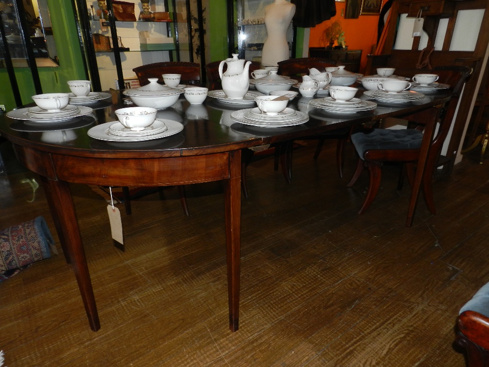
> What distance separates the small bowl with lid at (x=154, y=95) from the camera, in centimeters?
Approximately 161 centimeters.
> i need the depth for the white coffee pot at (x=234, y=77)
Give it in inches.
Estimated at 69 inches.
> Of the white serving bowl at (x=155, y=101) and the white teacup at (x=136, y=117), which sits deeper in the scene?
The white serving bowl is farther.
